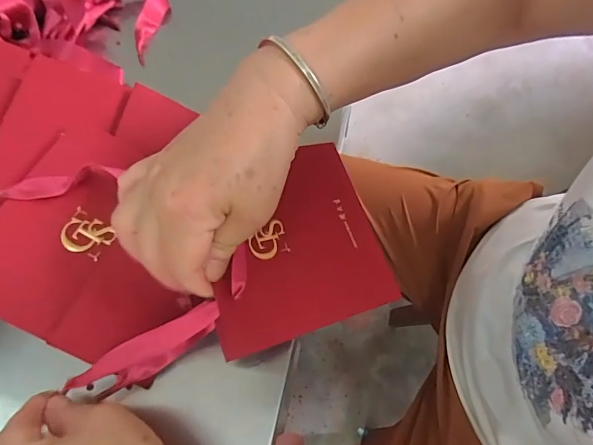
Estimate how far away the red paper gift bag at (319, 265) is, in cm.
29.2
